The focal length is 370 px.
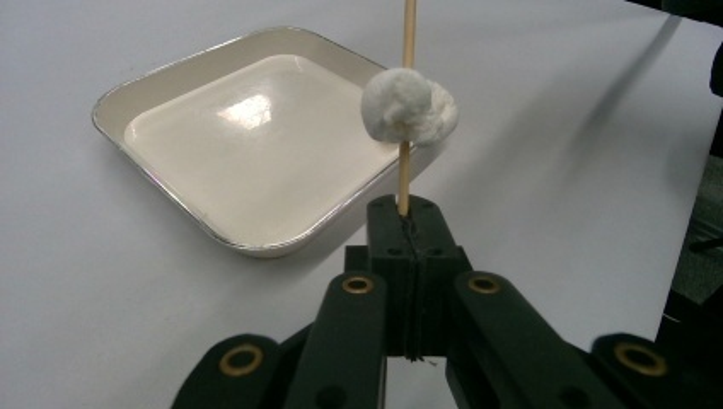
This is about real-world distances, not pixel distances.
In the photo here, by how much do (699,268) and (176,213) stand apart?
1.273 meters

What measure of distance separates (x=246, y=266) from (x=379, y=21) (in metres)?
0.261

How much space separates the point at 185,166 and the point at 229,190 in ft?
0.101

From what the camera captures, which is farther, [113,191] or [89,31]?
[89,31]

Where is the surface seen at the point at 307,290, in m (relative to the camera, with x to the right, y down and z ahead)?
(-0.023, 0.036, 0.156)

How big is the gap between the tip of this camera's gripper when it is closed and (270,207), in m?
0.087

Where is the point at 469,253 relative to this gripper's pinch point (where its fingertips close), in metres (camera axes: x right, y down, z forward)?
(0.041, 0.015, 0.060)

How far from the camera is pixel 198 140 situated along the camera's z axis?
0.207m

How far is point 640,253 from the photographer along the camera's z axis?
0.180 meters

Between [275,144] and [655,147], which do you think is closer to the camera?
[275,144]

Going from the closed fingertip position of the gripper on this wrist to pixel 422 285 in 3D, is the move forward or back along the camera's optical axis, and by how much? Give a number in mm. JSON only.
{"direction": "back", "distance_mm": 34}

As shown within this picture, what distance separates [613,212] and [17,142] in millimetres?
323

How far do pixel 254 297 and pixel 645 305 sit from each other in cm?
16.9

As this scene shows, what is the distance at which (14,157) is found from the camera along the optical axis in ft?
0.628

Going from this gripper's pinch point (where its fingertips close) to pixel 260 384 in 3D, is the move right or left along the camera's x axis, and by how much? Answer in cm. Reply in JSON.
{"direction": "left", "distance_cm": 2.4}

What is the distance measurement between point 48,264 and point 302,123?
0.458 ft

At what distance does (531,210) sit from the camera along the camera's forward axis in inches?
7.62

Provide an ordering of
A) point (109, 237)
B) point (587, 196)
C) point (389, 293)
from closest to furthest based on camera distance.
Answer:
point (389, 293) < point (109, 237) < point (587, 196)

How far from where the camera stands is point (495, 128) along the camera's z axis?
236mm

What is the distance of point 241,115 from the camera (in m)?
0.225

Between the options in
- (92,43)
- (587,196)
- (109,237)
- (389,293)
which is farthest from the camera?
(92,43)

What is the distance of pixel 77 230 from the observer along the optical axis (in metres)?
0.166

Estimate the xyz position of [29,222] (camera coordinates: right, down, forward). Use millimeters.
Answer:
(-151, 8, 167)

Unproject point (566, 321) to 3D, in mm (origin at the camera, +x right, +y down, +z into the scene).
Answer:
(86, 49, 155)

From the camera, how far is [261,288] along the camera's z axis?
0.155 meters

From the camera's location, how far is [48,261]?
0.155m
